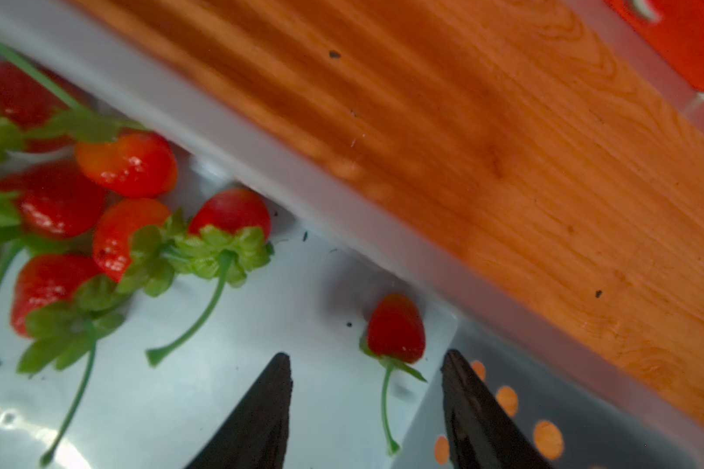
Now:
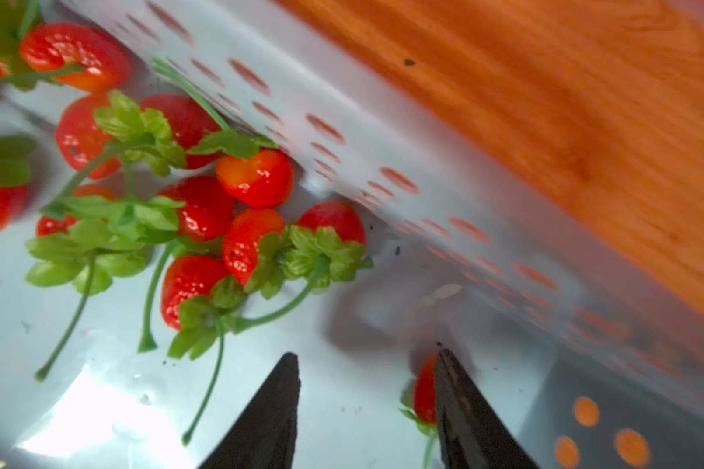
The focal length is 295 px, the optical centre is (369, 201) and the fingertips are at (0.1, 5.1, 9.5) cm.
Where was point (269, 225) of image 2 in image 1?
[148, 217]
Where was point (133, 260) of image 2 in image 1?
out of view
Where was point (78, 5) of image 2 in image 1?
out of view
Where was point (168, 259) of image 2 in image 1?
[17, 260]
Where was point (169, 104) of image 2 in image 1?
out of view
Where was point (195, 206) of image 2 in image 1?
[45, 198]
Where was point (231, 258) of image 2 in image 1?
[101, 256]
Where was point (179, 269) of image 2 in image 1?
[33, 272]
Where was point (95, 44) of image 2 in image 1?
out of view
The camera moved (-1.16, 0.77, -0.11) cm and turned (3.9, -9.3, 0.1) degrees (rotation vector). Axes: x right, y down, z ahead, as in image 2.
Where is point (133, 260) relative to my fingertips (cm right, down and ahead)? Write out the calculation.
In image 1: out of view, so can't triangulate
Depth ≈ 10.3 cm
Right of the camera ≈ -8.3 cm
Down from the camera ≈ 1.9 cm
From the fingertips = (right, down, depth) − fingertips = (-8.3, 1.9, 10.3) − (0.1, 5.1, 9.5) = (-8.4, -3.2, 0.8) cm
Between the fingers? no
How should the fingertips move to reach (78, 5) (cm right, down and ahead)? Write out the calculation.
In image 1: out of view, so can't triangulate
Depth ≈ 9.5 cm
Right of the camera ≈ -9.4 cm
Down from the camera ≈ -5.9 cm
From the fingertips = (right, down, depth) − fingertips = (-9.4, -5.9, 9.5) − (0.1, 5.1, 9.5) = (-9.5, -11.0, 0.0) cm
Between the fingers? no
